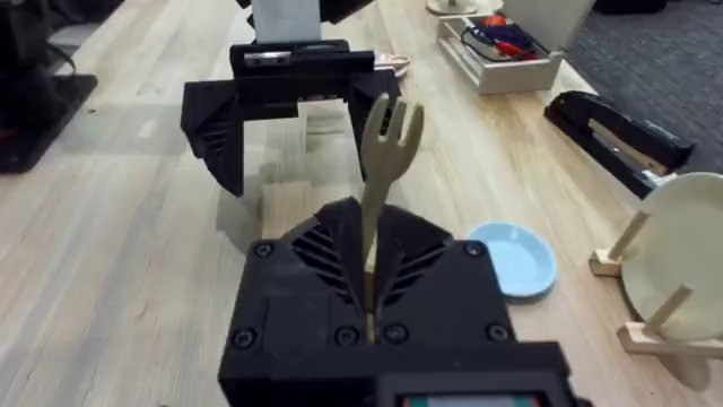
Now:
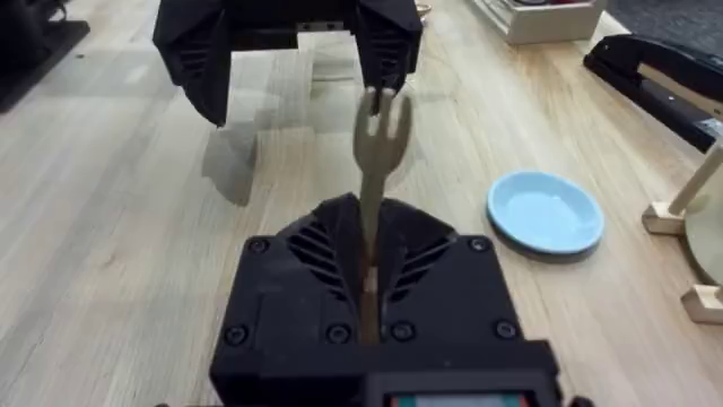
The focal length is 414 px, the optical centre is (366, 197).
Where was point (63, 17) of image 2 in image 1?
[73, 72]
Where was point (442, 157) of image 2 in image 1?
[423, 207]
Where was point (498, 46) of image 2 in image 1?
[470, 97]
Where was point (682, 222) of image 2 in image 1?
[619, 266]
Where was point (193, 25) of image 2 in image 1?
[213, 111]
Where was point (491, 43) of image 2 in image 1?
[464, 94]
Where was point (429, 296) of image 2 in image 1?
on the gripper
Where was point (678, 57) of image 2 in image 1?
[619, 117]
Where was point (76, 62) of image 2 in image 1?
[88, 117]
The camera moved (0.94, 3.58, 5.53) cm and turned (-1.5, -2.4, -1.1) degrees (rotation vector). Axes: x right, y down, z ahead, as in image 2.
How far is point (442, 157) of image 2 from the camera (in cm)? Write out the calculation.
Match in image 1: (423, 207)
Lens distortion: small
Without the rotation = (423, 207) rotated by (1.5, 2.4, 1.1) degrees = (441, 197)
Parallax in y = 197 - 157 = 40 px
Pixels from centre = 197 - 197 = 0 px
Depth = (focal length · move down - pixels from centre · move ahead) / parallax = (414 · 3.58 - 0 · 5.53) / 40 = (1482.12 - 0) / 40 = 1482.12 / 40 = 37.1 cm
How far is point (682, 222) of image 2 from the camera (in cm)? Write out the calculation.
Match in image 1: (619, 266)
Lens distortion: small
Without the rotation = (619, 266) rotated by (1.5, 2.4, 1.1) degrees = (641, 262)
Parallax in x = 641 - 682 = -41 px
Pixels from centre = 641 - 366 = 275 px
Depth = (focal length · move right - pixels from centre · move ahead) / parallax = (414 · 0.94 - 275 · 5.53) / (-41) = (389.16 - 1520.75) / (-41) = -1131.59 / (-41) = 27.6 cm
